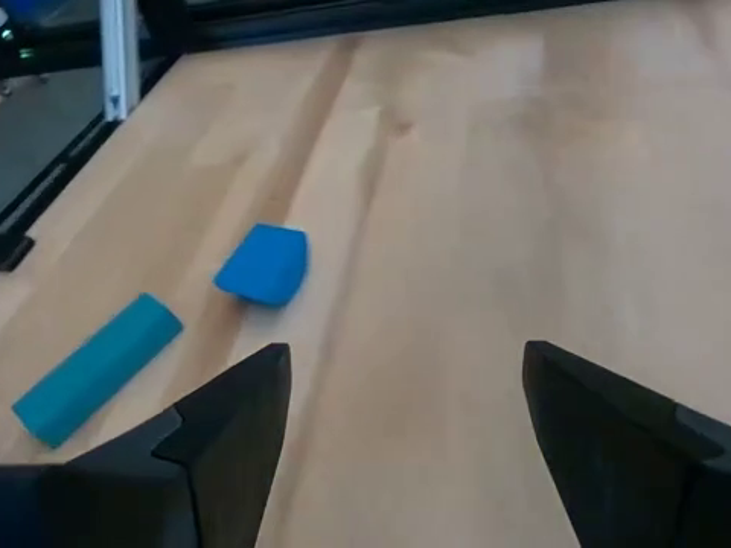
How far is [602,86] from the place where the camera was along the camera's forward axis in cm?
30.2

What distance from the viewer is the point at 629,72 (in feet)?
1.006

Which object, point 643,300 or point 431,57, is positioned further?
point 431,57

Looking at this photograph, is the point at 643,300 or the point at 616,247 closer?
the point at 643,300

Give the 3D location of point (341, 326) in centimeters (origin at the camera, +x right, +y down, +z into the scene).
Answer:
(-1.1, 2.3, 21.8)

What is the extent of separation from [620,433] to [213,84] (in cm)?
41.8

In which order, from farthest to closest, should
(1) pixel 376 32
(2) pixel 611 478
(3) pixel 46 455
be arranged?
(1) pixel 376 32 > (3) pixel 46 455 > (2) pixel 611 478

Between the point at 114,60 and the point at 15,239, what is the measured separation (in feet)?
0.607

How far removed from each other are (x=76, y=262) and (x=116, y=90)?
0.631 feet

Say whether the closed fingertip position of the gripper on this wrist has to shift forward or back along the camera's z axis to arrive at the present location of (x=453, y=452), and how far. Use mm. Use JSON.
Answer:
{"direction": "forward", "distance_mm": 63}

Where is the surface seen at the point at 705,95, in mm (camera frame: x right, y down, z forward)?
(191, -100, 277)

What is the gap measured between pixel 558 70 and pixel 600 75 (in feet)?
0.087

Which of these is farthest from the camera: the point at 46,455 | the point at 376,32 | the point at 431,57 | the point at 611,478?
the point at 376,32

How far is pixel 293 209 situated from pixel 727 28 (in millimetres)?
302

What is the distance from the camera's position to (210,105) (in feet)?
1.266

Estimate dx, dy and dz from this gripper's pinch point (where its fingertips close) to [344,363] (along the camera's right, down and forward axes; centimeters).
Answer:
(-1.8, 1.8, 9.6)

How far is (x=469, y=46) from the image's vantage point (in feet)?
1.210

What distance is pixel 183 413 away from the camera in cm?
7.1

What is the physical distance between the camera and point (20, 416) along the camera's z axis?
200 millimetres

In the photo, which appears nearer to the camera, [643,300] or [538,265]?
[643,300]

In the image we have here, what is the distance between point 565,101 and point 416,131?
0.300ft

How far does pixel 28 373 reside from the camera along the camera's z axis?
0.234 m

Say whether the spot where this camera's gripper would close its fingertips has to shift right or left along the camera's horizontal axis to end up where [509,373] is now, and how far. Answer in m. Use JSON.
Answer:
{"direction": "right", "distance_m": 0.045}

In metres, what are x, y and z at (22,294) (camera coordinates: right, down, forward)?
(-0.195, 0.012, 0.275)

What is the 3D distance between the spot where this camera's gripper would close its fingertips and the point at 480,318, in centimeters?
10.5

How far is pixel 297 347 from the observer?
0.705 ft

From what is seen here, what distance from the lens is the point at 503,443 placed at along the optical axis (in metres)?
0.171
